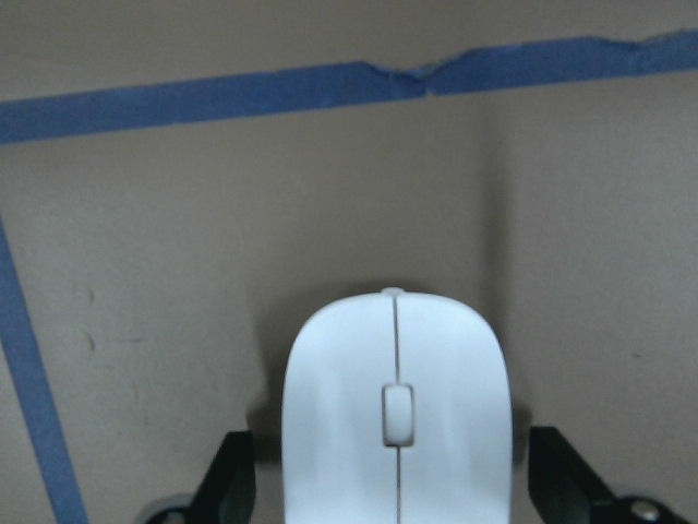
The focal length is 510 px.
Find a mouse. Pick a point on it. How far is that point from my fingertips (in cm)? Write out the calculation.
Where the fingertips would meet: pixel (388, 444), depth ≈ 16.0 cm
Mouse: pixel (396, 408), depth ≈ 12.3 cm
Ahead = object depth - fingertip depth = 12.3 - 16.0 = -3.7 cm
Right of the fingertips ≈ -0.1 cm
Down from the fingertips ≈ -2.2 cm
Distance = √(ahead² + right² + down²) = √((-3.7)² + (-0.1)² + (-2.2)²) = 4.3 cm
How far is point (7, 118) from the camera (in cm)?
12.5
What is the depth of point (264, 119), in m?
0.125
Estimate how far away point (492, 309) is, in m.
0.138
